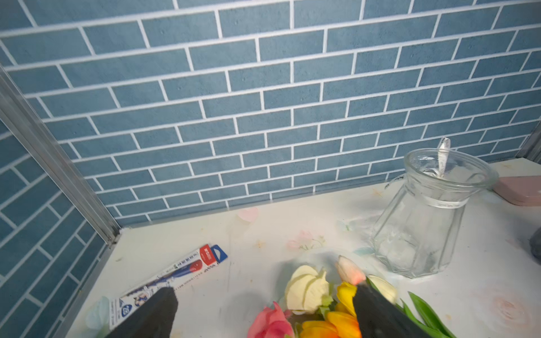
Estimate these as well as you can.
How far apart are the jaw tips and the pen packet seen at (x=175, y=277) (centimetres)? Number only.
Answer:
32.8
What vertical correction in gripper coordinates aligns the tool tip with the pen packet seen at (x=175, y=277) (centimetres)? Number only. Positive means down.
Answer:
22.1
